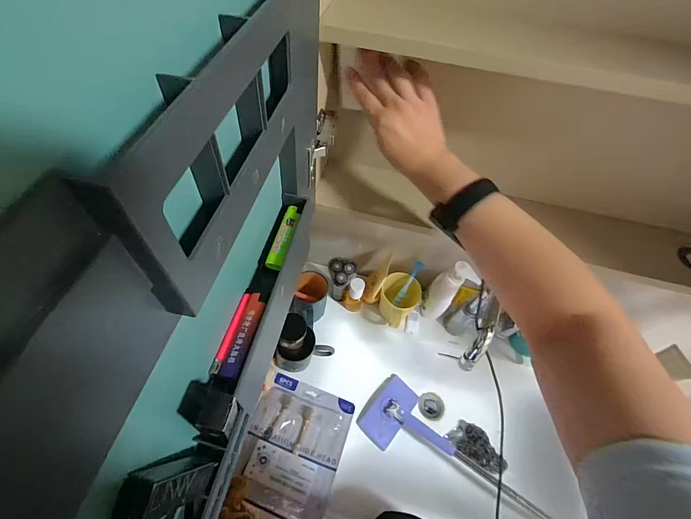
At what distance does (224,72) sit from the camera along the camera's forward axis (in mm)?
149

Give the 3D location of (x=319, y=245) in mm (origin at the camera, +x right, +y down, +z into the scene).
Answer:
(-67, -36, 836)

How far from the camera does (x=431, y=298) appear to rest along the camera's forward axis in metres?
0.755

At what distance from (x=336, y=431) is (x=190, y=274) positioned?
609 mm

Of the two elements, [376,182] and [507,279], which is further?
[376,182]

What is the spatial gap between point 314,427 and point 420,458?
272mm

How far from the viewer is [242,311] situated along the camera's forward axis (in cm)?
30.0

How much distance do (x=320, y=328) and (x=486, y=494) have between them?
0.453 metres

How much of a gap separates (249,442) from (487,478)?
47.2 centimetres

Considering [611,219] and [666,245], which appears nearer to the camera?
[666,245]

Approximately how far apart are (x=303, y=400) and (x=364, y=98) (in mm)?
579

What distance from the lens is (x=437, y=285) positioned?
2.432ft

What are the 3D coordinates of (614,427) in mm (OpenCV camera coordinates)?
(191, 120, 256)

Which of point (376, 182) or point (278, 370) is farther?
point (278, 370)

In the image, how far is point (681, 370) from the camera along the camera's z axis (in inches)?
25.22

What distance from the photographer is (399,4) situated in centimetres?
48.1

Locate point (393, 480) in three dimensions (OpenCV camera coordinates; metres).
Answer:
(0.106, 0.497, 0.781)

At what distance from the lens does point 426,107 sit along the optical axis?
0.384m

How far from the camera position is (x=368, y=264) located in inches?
32.44

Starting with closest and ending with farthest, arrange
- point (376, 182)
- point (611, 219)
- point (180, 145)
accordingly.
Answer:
point (180, 145) < point (376, 182) < point (611, 219)

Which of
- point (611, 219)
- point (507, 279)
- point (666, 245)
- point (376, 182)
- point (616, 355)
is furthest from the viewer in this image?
point (611, 219)

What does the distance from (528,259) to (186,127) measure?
0.322m

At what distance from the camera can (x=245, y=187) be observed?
20.6 cm
